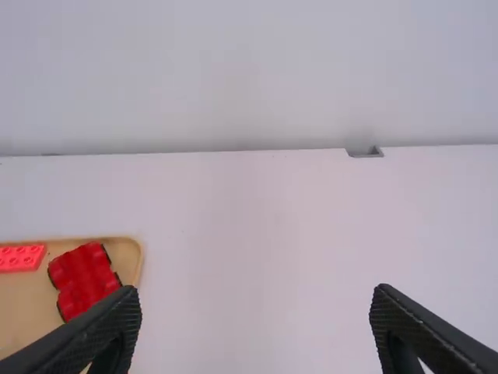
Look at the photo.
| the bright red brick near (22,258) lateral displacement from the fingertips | left 11.1 in |
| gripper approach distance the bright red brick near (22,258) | 8.6 in |
